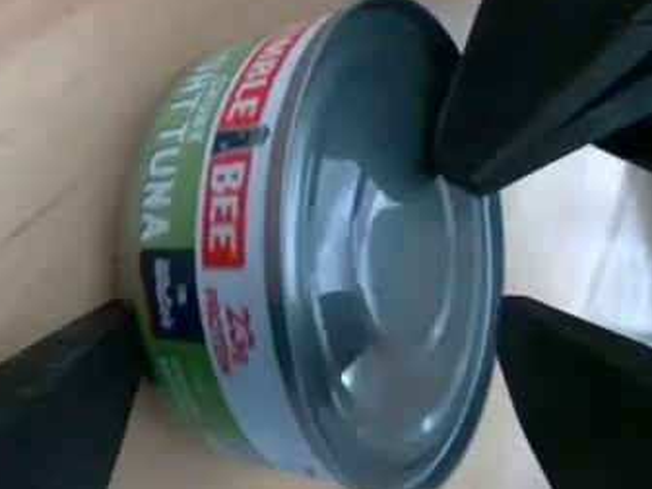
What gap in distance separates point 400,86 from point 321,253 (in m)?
0.035

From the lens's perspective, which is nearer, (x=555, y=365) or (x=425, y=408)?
(x=555, y=365)

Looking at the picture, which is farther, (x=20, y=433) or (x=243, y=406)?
(x=243, y=406)

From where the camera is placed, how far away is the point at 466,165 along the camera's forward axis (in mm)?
113

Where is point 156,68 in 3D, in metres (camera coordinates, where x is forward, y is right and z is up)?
(0.109, -0.030, 0.031)

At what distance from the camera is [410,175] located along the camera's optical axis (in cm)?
11.2

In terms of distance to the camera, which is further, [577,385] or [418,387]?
[418,387]

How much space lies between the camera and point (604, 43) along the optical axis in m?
0.101

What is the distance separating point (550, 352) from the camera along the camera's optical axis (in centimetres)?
9.3

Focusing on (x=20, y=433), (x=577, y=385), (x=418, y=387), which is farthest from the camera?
(x=418, y=387)

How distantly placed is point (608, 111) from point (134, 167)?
0.266 ft

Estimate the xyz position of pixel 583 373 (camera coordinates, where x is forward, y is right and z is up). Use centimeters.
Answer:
(8.6, 3.3, -1.7)

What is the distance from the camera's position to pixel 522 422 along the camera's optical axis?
0.102 m

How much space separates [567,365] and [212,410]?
2.07 inches

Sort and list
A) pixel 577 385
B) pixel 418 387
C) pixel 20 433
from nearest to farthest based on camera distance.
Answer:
1. pixel 20 433
2. pixel 577 385
3. pixel 418 387

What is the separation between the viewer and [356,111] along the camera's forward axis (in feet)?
0.325

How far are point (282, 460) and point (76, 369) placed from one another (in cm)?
3.7

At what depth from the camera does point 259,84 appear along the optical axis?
0.310ft

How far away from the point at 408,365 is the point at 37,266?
63 mm

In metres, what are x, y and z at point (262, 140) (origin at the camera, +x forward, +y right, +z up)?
(0.089, -0.009, 0.015)

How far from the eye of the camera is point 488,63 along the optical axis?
11.1 cm

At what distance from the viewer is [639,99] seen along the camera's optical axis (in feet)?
0.376
